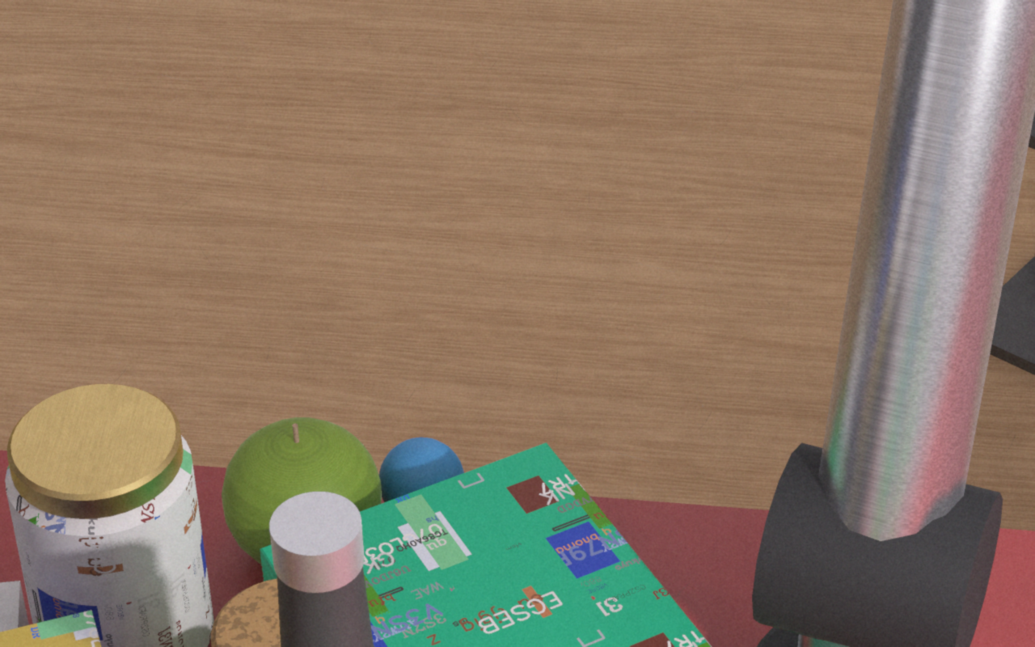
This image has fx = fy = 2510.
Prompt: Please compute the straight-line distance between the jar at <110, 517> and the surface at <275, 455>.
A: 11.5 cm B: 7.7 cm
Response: A

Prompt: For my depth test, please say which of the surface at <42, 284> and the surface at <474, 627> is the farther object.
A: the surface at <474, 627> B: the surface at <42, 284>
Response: B

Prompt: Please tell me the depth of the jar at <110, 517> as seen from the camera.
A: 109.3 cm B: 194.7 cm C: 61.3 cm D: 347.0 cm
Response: A

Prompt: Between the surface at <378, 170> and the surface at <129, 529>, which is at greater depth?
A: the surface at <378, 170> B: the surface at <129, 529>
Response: A

